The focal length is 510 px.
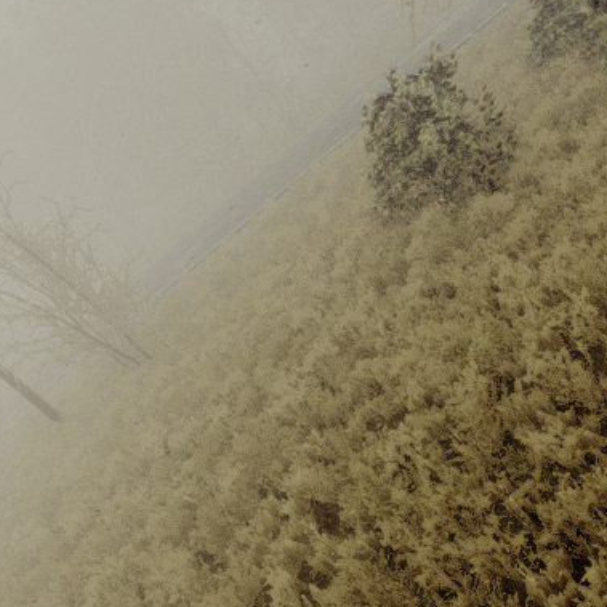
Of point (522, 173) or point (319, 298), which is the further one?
point (319, 298)

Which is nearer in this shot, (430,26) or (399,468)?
(399,468)

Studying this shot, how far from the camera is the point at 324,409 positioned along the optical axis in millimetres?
6897

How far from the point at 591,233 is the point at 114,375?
13.0 metres

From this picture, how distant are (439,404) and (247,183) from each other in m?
21.1

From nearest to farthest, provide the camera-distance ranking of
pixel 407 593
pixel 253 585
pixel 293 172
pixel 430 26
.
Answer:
pixel 407 593 → pixel 253 585 → pixel 293 172 → pixel 430 26

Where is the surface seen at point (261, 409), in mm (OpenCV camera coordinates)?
(-711, 1686, 8275)

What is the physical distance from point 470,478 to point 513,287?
9.07 ft

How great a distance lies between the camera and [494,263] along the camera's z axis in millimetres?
7029

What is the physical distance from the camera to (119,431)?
11493 millimetres

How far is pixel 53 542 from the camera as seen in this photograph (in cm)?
876

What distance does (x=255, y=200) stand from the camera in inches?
807

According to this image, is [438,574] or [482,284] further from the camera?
[482,284]

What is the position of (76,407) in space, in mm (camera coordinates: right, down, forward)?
(-6672, 3014, 14473)

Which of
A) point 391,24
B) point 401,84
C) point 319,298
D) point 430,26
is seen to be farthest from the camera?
point 391,24

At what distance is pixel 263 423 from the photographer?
7.85 metres

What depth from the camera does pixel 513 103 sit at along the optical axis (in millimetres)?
11090

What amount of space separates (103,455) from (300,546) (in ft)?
22.7

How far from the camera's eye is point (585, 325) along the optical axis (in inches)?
230
